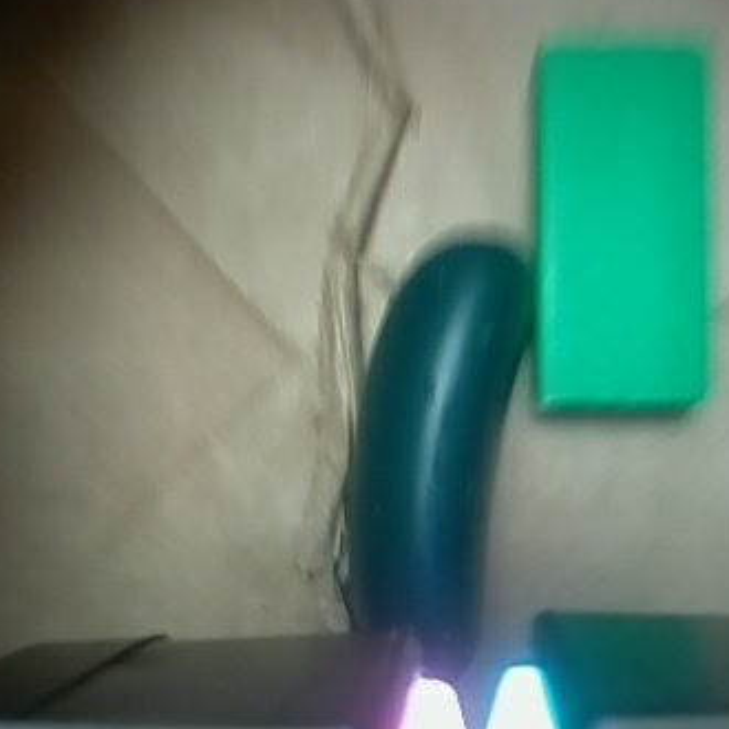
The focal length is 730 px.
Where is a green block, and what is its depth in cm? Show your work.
Location: (621, 102)
Edges: (622, 40), (622, 409)
Apparent size = 409 - 40 = 369 px
Actual size ≈ 6.2 cm
Depth = focal length * actual size / apparent size = 730 * 6.2 / 369 = 12.3 cm
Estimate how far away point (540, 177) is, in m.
0.121
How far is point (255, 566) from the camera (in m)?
0.134
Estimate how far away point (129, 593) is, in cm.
13.6
